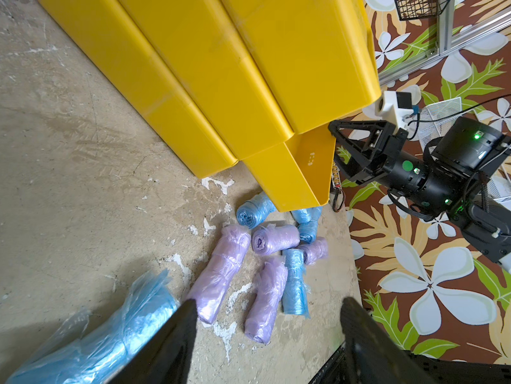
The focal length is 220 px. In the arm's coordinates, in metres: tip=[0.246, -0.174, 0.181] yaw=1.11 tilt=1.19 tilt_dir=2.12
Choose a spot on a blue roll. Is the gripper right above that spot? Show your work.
Blue roll: pixel (100, 339)
Going straight down, the gripper lands at: (133, 304)
Offset right in the picture ~ -0.017 m
Offset up in the picture ~ -0.021 m
Picture right, in the arm's axes = (cos(yaw), sin(yaw)) = (cos(1.11), sin(1.11)) = (0.445, 0.896)
Picture up, in the arm's axes = (-sin(yaw), cos(yaw)) = (-0.896, 0.445)
Move = offset right * picture right + offset up * picture up = -0.017 * (0.445, 0.896) + (-0.021) * (-0.896, 0.445) = (0.011, -0.025) m
Target = tip + move = (0.246, -0.174) + (0.011, -0.025) = (0.257, -0.199) m
Distance to move = sqrt(0.011**2 + (-0.025)**2) = 0.027 m
Lined up (within 0.02 m)? 0.027 >= 0.02, so no
